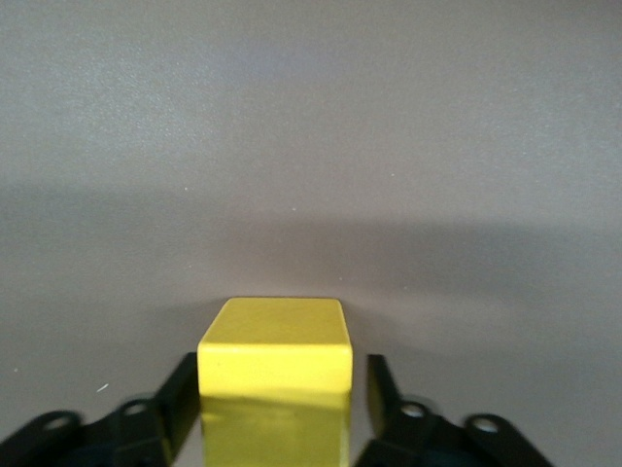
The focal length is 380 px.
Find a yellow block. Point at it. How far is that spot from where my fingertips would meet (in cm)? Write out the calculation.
Where the fingertips would meet: at (288, 372), depth ≈ 16.4 cm
Yellow block: at (275, 355), depth ≈ 11.8 cm
Ahead = object depth - fingertip depth = 11.8 - 16.4 = -4.6 cm
Right of the fingertips ≈ -0.1 cm
Down from the fingertips ≈ -2.2 cm
Straight-line distance = √(ahead² + right² + down²) = √((-4.6)² + (-0.1)² + (-2.2)²) = 5.1 cm
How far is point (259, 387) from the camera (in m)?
0.119
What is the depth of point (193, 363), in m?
0.143
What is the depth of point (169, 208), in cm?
15.6
